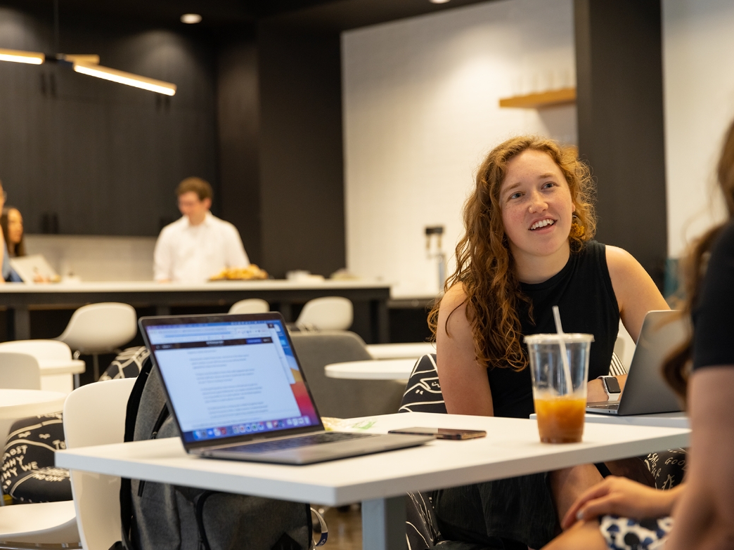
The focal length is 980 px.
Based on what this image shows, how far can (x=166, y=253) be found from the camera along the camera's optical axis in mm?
7823

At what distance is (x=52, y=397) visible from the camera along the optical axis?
2.28 metres

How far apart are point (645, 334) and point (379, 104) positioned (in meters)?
7.84

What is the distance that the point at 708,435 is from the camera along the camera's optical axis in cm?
76

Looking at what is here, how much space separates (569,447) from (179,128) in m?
7.91

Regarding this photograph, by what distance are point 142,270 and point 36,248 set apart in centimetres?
99

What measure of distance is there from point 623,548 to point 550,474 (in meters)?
0.48

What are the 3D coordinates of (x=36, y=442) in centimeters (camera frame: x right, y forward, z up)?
(-88, 262, -45)

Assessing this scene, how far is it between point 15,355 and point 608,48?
4.71 metres

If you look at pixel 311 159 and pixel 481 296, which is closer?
pixel 481 296

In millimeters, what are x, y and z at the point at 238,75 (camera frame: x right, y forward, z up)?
(-1148, 8771, 1787)

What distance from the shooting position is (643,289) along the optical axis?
79.6 inches

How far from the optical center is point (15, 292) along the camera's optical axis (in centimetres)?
543

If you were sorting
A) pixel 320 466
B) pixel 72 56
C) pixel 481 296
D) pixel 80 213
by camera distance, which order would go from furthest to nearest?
pixel 80 213 > pixel 72 56 > pixel 481 296 > pixel 320 466

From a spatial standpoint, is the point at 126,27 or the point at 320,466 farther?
the point at 126,27

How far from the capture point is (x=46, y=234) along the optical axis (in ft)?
26.0

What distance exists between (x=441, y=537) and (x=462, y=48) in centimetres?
704

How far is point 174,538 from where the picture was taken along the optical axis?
1.47 m

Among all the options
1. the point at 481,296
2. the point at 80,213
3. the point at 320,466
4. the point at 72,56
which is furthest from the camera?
the point at 80,213

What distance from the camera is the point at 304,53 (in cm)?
899

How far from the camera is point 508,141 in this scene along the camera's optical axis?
2.02 meters

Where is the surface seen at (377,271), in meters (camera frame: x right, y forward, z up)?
(0.09, 9.09, 0.03)
